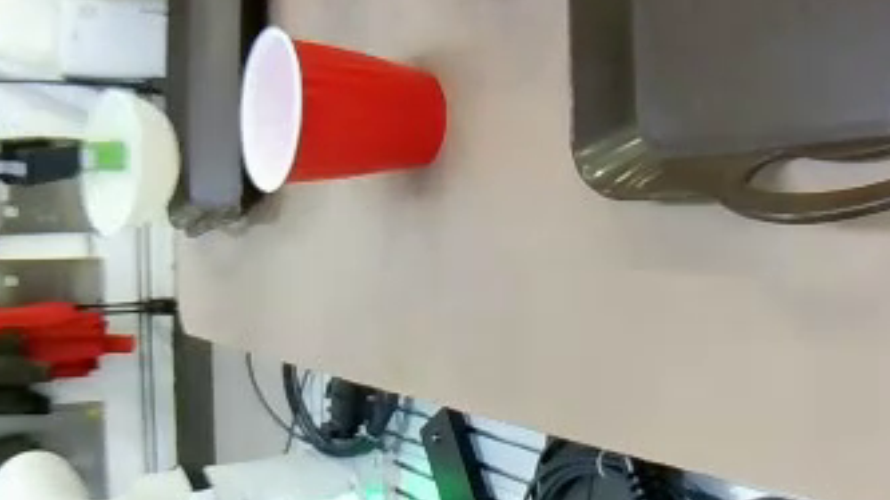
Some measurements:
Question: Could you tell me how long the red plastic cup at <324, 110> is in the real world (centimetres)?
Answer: approx. 13 cm

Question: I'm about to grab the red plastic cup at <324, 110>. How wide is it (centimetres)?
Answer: approx. 8 cm

